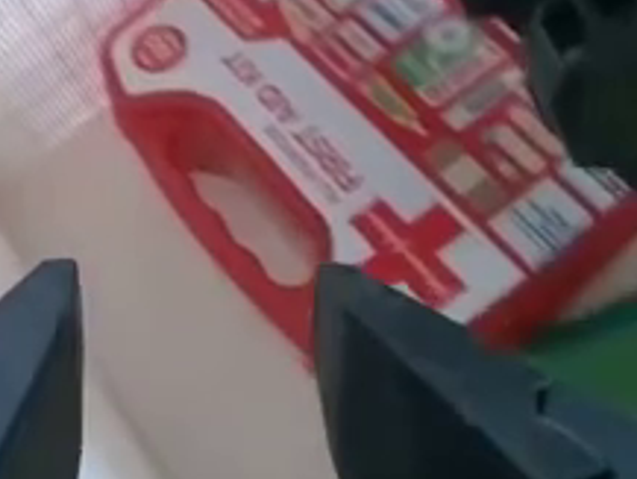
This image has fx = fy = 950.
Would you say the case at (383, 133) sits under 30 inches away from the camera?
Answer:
Yes.
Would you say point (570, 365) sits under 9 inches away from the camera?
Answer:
No.
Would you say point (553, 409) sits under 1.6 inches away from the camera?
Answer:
No.
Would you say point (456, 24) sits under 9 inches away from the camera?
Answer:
No.
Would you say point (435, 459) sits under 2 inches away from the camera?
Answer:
No.
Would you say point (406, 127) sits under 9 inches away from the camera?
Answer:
No.
